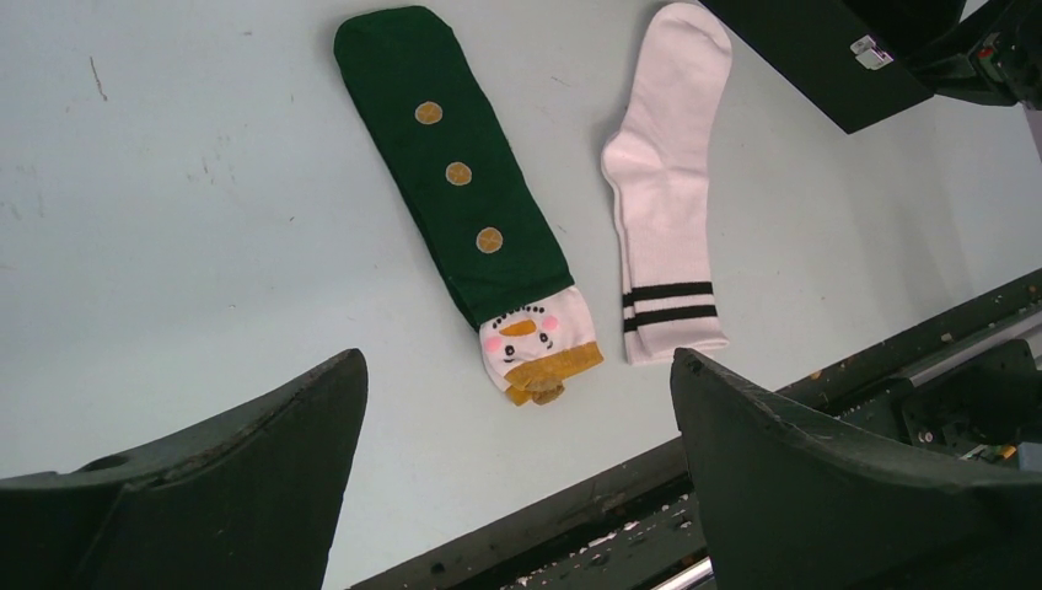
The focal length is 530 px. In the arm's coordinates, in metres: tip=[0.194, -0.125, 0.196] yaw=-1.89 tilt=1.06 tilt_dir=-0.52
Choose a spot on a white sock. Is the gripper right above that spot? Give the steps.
White sock: at (656, 153)
Spot straight below the gripper: (417, 368)
Offset right in the image ≈ 0.172 m
Offset up in the image ≈ 0.161 m
Image right, in the arm's axes = (cos(yaw), sin(yaw)) = (cos(-1.89), sin(-1.89)) = (-0.314, -0.949)
Image up, in the arm's axes = (-sin(yaw), cos(yaw)) = (0.949, -0.314)
Move = offset right × image right + offset up × image up = 0.172 × (-0.314, -0.949) + 0.161 × (0.949, -0.314) = (0.099, -0.214) m
Target = tip + move = (0.194, -0.125) + (0.099, -0.214) = (0.293, -0.339) m
Distance to move = √(0.099² + (-0.214)²) = 0.236 m
Lined up (within 0.02 m)? 0.236 ≥ 0.02, so no
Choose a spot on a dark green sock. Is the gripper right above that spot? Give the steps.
Dark green sock: at (424, 110)
Spot straight below the gripper: (417, 368)
Offset right in the image ≈ -0.002 m
Offset up in the image ≈ 0.166 m
Image right, in the arm's axes = (cos(yaw), sin(yaw)) = (cos(-1.89), sin(-1.89)) = (-0.314, -0.949)
Image up, in the arm's axes = (-sin(yaw), cos(yaw)) = (0.949, -0.314)
Move = offset right × image right + offset up × image up = -0.002 × (-0.314, -0.949) + 0.166 × (0.949, -0.314) = (0.158, -0.050) m
Target = tip + move = (0.194, -0.125) + (0.158, -0.050) = (0.352, -0.175) m
Distance to move = √(0.158² + (-0.050)²) = 0.166 m
Lined up (within 0.02 m)? 0.166 ≥ 0.02, so no
